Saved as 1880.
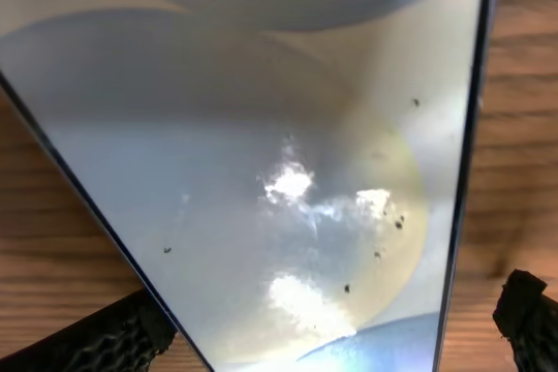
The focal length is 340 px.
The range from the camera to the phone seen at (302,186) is 0.071 meters.
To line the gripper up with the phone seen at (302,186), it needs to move 0.004 meters to the left.
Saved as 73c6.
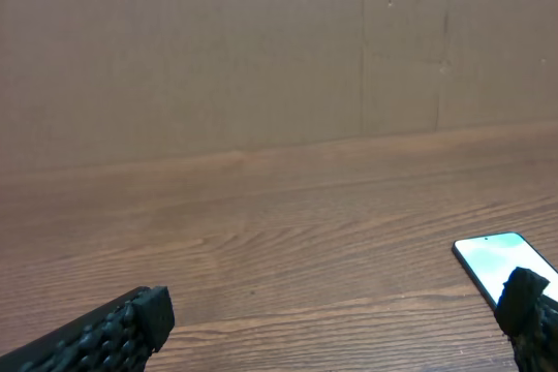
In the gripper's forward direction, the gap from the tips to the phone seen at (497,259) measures 0.193 meters.
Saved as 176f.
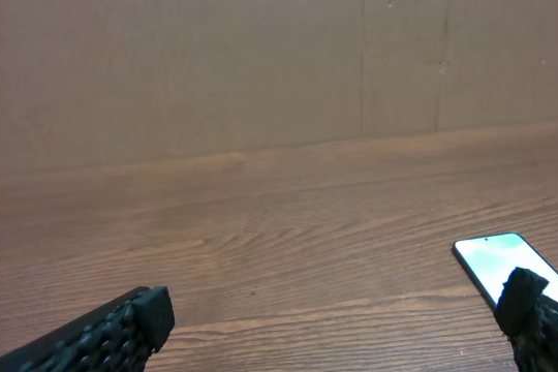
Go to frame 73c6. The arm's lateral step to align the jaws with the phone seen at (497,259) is 0.170 meters to the right.
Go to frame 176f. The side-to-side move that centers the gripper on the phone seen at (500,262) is 0.172 meters to the right.
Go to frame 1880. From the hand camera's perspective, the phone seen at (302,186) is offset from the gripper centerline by 0.041 meters up.
